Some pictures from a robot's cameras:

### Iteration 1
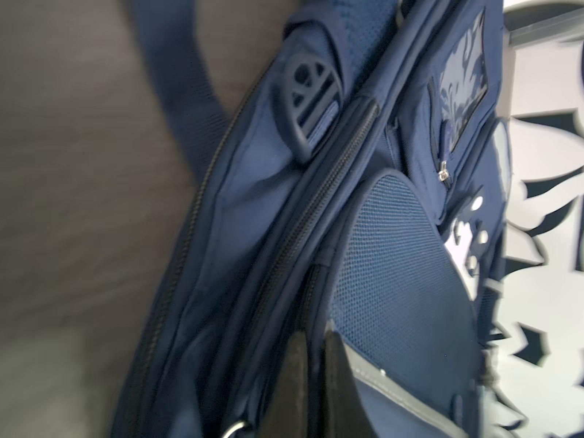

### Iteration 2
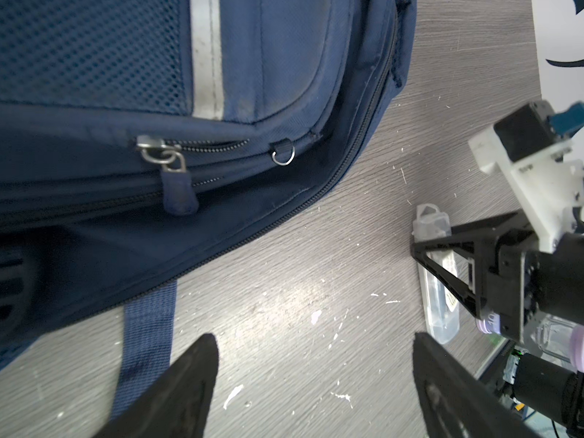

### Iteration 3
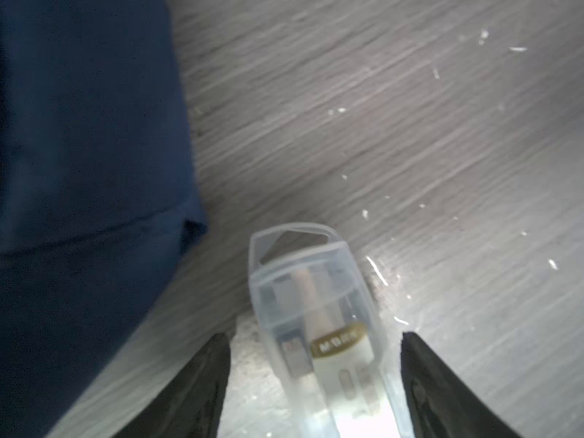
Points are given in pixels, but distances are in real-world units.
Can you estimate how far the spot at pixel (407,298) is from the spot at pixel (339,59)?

10.3 cm

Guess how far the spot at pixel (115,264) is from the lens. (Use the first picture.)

10.4 cm

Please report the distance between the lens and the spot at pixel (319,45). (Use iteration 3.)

9.5 cm

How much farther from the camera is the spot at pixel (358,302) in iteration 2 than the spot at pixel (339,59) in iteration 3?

12.6 cm

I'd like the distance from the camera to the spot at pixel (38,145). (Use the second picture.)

8.3 cm

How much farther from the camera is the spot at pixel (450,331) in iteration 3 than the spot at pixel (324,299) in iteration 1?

2.6 cm

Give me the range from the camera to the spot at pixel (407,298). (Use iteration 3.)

11.3 cm

